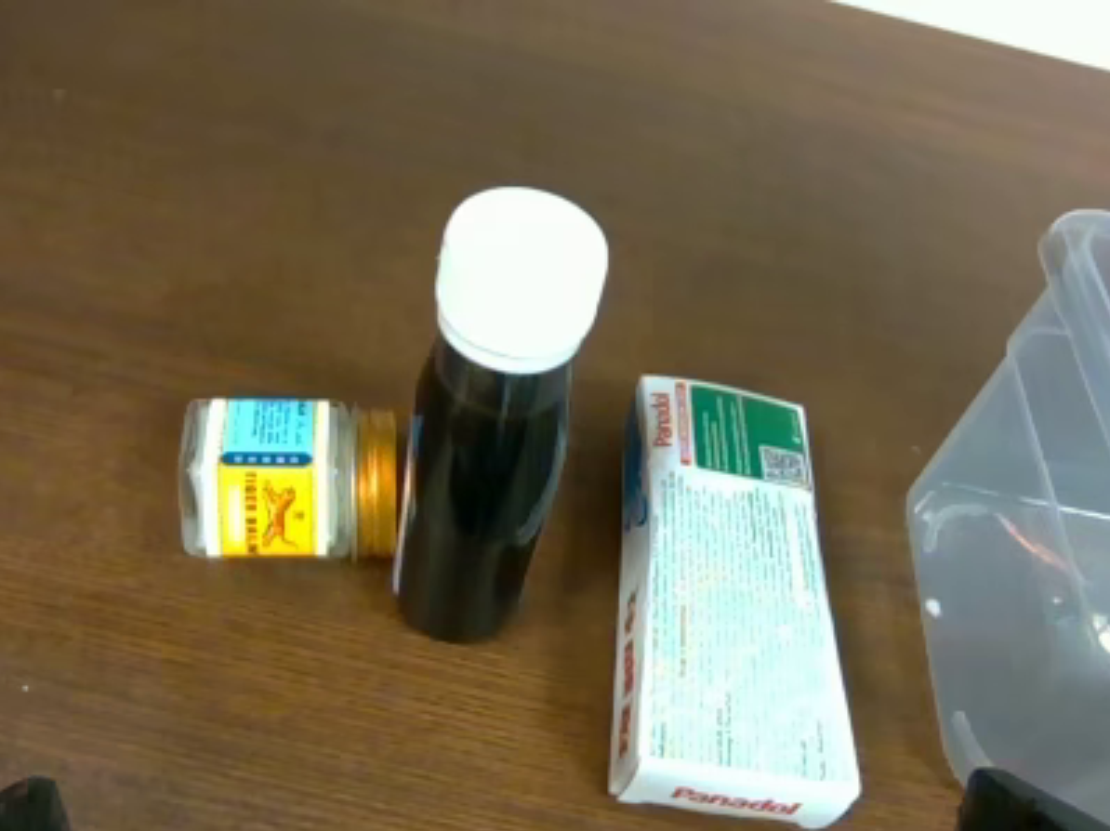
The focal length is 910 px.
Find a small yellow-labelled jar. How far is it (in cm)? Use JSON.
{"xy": [285, 461], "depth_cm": 21.1}
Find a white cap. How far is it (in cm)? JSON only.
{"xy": [522, 260], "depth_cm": 16.0}
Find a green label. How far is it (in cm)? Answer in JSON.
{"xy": [746, 428], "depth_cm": 26.0}
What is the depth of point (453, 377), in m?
0.17
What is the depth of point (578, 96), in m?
0.41
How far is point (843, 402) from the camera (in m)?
0.32
